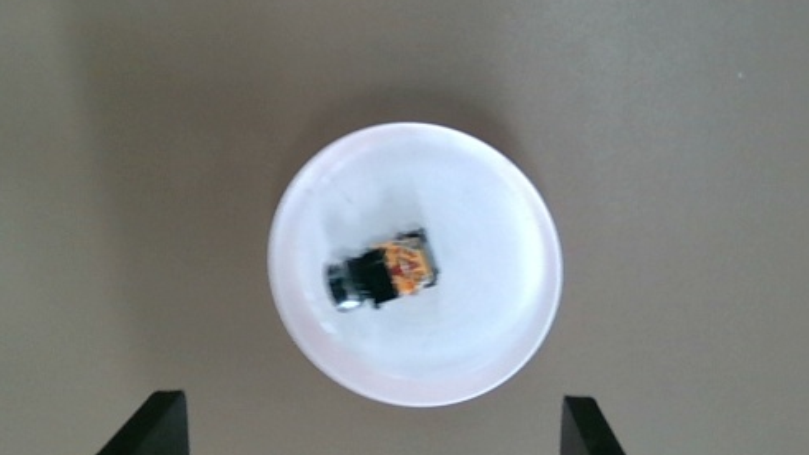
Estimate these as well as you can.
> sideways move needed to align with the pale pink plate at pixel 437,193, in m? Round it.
Right by 0.02 metres.
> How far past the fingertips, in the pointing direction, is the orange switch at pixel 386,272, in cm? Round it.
23 centimetres.
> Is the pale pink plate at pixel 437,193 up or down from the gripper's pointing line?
Up.
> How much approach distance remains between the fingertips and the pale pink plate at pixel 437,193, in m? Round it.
0.25 metres.
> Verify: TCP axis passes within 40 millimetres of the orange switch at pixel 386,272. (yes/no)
Yes.
